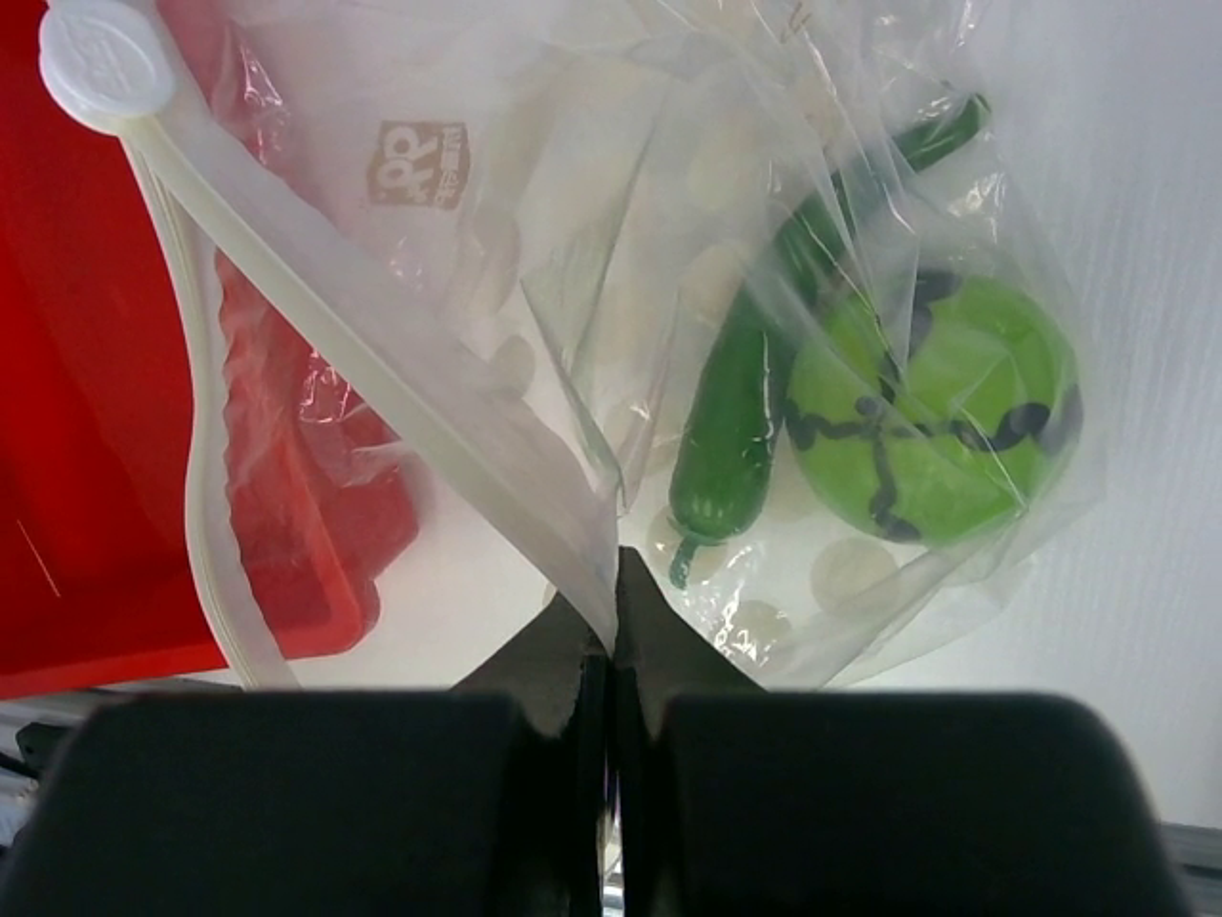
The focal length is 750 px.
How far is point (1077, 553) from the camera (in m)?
0.273
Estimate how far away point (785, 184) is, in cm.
26.4
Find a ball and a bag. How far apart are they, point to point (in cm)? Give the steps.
Ball: at (930, 447), depth: about 26.4 cm
Bag: at (493, 214), depth: about 29.7 cm
Gap in the image plane: about 18.5 cm
Depth gap = 29.7 - 26.4 = 3.3 cm
Straight-line distance = sqrt(gap in the image plane^2 + depth gap^2) = sqrt(18.5^2 + 3.3^2) = 18.8 cm
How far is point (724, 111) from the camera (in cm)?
26.3
